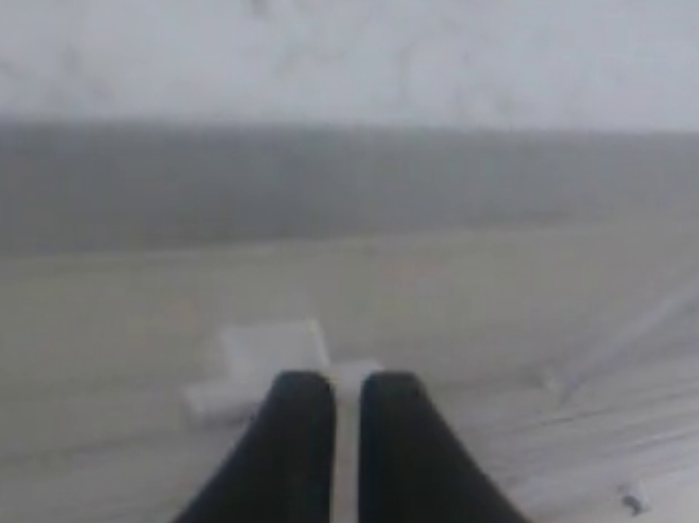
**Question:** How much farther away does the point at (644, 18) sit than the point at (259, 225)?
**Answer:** 2.2 cm.

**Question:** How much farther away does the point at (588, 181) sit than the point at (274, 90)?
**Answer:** 2.9 cm.

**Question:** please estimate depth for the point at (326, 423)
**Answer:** 10.4 cm.

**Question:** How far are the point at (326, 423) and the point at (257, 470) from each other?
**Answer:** 1.3 cm.

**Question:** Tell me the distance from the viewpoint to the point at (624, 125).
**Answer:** 10.4 cm.

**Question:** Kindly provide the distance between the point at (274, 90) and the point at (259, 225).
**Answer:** 1.5 cm.

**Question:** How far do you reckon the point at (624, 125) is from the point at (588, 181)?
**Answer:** 0.9 cm.

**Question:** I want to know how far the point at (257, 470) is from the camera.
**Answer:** 9.3 cm.

